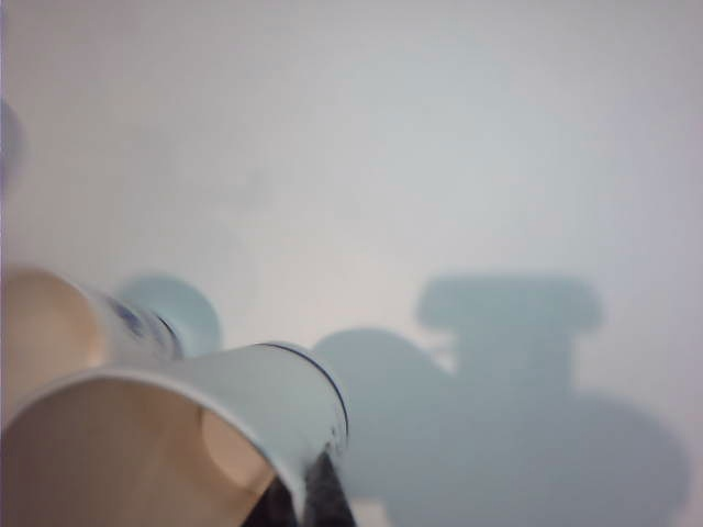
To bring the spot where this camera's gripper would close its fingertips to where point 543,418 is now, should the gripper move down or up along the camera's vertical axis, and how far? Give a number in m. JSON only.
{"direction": "down", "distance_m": 0.040}

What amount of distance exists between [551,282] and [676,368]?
7.0 centimetres

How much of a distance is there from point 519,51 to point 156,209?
0.22 m

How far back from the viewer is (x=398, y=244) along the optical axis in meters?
0.27

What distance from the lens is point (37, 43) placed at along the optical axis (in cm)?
30.9

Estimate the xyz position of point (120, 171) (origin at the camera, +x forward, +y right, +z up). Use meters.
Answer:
(0.291, -0.138, 0.052)

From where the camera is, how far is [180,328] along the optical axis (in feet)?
0.89

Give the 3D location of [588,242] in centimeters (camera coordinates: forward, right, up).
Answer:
(25.4, 11.7, 1.0)

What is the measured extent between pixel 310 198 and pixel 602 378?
0.17 meters

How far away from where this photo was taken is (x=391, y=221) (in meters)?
0.27

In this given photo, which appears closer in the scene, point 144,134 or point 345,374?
point 345,374

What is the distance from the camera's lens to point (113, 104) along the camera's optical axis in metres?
0.30

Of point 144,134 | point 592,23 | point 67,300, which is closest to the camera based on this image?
point 67,300

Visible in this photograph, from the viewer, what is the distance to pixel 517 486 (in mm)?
244

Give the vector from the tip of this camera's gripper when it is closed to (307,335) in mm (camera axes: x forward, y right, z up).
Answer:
(170, -18, -2)

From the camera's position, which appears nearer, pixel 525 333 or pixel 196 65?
pixel 525 333

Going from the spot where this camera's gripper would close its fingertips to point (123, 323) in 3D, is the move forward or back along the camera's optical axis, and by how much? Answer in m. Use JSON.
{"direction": "forward", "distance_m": 0.108}

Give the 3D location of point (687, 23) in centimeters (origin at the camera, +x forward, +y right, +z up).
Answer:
(26.0, 17.2, 12.5)

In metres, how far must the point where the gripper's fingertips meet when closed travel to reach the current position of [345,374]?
0.17

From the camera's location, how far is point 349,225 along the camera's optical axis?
27.1 cm

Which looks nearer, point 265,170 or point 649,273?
point 649,273

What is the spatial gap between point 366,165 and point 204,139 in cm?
9.5

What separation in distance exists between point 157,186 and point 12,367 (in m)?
0.13

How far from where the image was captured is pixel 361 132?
0.906ft

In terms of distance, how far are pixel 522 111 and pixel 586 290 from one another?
99 mm

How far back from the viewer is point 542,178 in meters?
0.26

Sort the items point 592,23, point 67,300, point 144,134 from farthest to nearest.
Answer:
point 144,134, point 592,23, point 67,300
